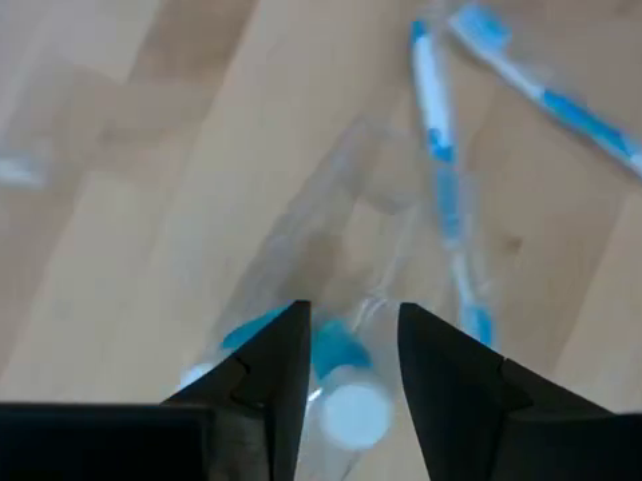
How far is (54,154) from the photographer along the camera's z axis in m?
0.226

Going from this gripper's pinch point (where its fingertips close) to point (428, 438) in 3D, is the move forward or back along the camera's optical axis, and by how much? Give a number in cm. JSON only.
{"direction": "back", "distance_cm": 2.4}

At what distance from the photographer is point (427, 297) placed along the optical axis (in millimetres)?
240

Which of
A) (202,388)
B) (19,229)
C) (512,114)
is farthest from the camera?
(512,114)

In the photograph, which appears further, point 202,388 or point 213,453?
point 202,388

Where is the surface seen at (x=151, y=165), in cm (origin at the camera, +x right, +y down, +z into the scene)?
(-9.1, -4.1, 23.0)

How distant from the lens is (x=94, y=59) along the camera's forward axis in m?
0.229

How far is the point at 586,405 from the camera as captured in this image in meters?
0.061

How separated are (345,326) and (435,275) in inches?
2.24

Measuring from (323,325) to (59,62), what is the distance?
0.200m

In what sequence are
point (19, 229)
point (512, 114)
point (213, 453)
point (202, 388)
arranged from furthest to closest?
point (512, 114) > point (19, 229) > point (202, 388) > point (213, 453)

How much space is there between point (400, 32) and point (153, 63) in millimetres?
136

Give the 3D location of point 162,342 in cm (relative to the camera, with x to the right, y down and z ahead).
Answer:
(-8.5, 5.5, 22.9)

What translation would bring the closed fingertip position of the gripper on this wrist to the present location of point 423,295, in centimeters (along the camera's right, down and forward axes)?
(4.8, 1.1, 13.0)

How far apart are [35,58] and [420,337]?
0.250 meters

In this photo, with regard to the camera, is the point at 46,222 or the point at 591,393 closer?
the point at 46,222

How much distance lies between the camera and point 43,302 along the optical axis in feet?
0.738

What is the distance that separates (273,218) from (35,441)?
0.202 m

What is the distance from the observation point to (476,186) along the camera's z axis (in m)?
0.242

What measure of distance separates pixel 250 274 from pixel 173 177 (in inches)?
2.64

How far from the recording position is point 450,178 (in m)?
0.241

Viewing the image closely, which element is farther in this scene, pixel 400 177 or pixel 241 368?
pixel 400 177

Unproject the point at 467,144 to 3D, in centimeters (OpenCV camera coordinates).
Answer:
(8.1, -5.3, 24.2)

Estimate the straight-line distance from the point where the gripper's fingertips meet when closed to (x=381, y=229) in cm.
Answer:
13.4

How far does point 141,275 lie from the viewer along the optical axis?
0.751ft

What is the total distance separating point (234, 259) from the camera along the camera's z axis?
23.3 cm

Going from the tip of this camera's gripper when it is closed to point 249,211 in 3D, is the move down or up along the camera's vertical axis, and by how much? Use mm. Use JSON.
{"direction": "up", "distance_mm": 36}
